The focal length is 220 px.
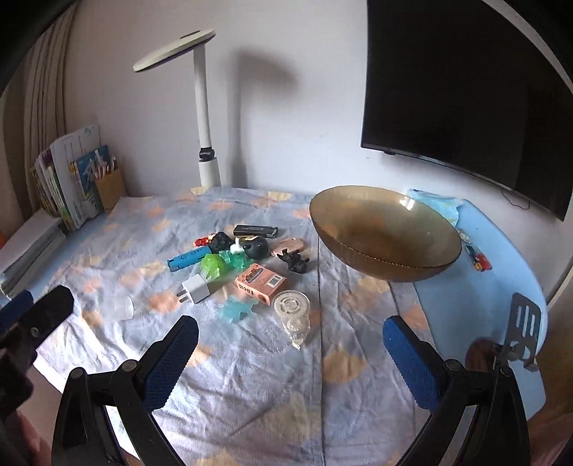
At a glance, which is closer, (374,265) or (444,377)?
(444,377)

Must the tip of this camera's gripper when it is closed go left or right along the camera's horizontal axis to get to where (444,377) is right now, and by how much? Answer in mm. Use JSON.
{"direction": "right", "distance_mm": 53}

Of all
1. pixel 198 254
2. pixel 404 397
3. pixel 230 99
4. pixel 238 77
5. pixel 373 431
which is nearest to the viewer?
pixel 373 431

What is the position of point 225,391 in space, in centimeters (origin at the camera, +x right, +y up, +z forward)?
(-6.5, -14.2, 19.0)

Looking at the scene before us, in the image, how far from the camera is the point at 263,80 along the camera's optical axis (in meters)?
0.395

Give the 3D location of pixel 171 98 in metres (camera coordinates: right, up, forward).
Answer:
(-0.314, 0.415, 0.419)

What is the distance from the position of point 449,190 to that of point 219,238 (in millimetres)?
612

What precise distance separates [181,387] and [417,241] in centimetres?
43.2

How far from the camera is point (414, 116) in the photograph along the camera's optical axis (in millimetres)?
321

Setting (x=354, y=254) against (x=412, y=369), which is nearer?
(x=412, y=369)

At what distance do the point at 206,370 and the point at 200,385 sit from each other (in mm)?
20

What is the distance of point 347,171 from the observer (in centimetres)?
51.9

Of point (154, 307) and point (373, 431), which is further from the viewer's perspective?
point (154, 307)

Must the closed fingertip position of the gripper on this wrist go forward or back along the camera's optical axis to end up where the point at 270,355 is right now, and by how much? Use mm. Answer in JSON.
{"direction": "forward", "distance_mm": 99}

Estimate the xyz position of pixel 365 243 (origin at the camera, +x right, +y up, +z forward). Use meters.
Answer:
(0.145, 0.019, 0.399)

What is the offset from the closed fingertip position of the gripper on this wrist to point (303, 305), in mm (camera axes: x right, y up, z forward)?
(18, -28, 142)

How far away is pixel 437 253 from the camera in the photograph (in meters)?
0.305

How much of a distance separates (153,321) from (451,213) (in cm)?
66.7

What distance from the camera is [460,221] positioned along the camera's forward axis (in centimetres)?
45.4

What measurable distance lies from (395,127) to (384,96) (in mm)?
66

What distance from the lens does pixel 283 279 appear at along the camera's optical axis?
295 millimetres

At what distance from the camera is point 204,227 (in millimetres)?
425

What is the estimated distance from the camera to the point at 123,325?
23.9 centimetres

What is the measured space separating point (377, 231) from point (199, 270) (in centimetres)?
34.8

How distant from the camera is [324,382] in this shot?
0.200m

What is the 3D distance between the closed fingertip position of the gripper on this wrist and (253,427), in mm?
135

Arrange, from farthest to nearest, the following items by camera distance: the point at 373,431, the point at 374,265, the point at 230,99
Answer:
the point at 230,99
the point at 374,265
the point at 373,431
